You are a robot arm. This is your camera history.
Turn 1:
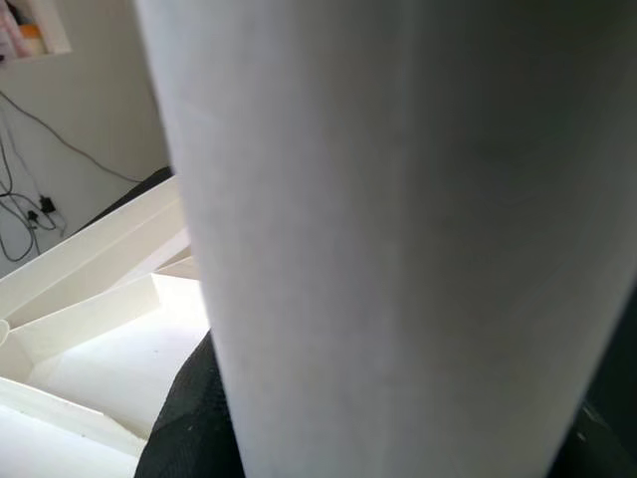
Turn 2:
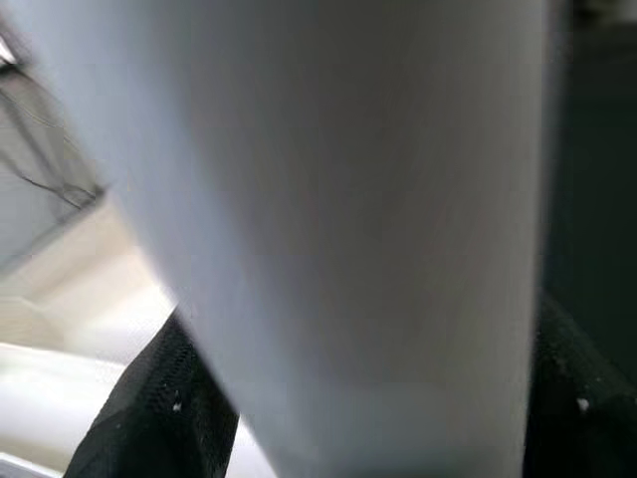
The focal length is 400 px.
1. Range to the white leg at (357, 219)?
5 cm.
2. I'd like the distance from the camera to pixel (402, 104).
4 cm.
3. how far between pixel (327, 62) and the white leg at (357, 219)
2 cm.
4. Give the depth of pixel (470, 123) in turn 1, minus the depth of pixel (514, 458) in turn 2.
-2 cm.
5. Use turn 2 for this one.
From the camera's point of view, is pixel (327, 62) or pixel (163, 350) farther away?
Pixel (163, 350).
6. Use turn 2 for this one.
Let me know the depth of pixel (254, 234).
5 cm.
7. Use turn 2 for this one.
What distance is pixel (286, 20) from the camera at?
4 cm.
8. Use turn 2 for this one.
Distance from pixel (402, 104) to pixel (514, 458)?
6 cm.
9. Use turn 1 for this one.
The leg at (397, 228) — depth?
5 cm.
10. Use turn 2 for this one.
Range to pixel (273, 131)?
5 cm.
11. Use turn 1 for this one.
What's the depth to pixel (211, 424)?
6 cm.
